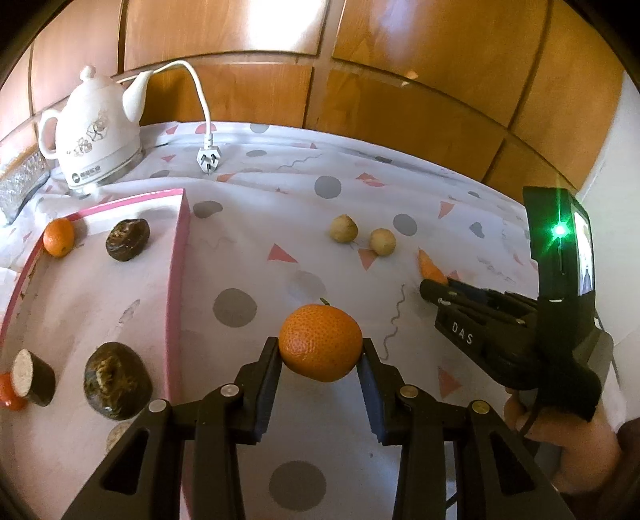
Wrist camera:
<question>What depth would a depth sensor at the camera report for the spot at pixel (371, 370)? Round it. Spell it out.</question>
<answer>Nine centimetres.</answer>
<question>What's the distance to the spot at pixel (216, 217) from the camera position? Round it. Spell it out.</question>
<answer>Twenty-one centimetres.</answer>
<question>How far does the camera sit from the spot at pixel (384, 335)? Round it. Spell it out.</question>
<answer>Seventeen centimetres.</answer>
<question>What distance is the spot at pixel (249, 73) from the camera at? Round it. Spell it out.</question>
<answer>Twenty-eight centimetres.</answer>
